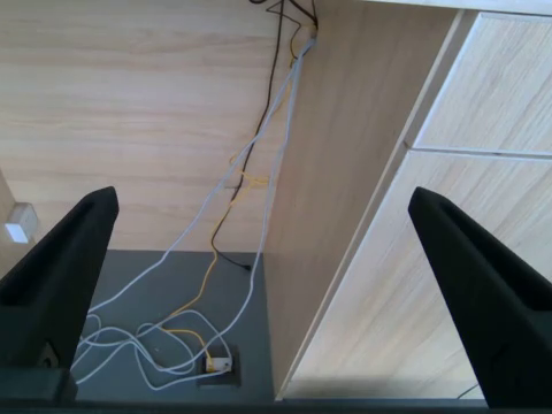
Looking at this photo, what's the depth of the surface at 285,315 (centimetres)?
88.5 cm

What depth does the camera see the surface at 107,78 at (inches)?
31.9 in

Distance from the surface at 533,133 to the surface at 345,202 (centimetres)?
23.3 cm

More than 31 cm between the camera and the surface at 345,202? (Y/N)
Y

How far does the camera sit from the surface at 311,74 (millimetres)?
760 mm

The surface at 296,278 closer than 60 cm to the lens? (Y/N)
N

